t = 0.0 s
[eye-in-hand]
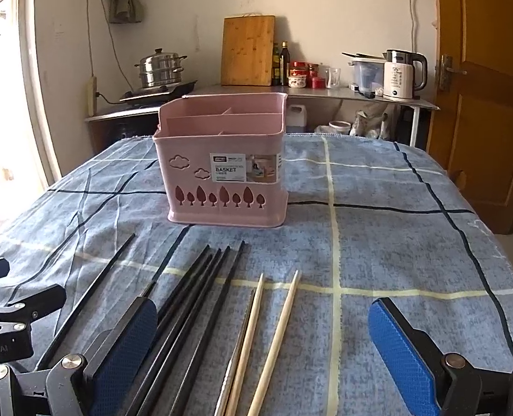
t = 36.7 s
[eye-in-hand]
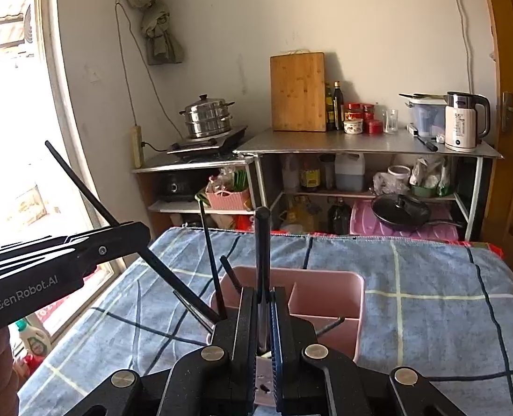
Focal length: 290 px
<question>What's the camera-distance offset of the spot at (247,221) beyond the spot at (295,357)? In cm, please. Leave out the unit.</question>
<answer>160.1</answer>
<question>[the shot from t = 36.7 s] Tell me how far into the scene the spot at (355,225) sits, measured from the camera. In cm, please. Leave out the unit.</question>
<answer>136.9</answer>
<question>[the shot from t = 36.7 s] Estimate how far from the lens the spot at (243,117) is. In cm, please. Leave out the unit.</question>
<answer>172.2</answer>
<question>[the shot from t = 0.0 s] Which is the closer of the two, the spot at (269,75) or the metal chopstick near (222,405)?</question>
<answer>metal chopstick near (222,405)</answer>
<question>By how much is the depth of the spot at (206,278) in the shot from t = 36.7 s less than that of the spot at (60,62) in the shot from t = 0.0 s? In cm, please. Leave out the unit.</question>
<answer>60.1</answer>
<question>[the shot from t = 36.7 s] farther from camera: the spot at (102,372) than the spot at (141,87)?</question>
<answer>no</answer>
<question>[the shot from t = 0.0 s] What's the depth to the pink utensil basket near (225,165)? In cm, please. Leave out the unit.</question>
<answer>31.0</answer>
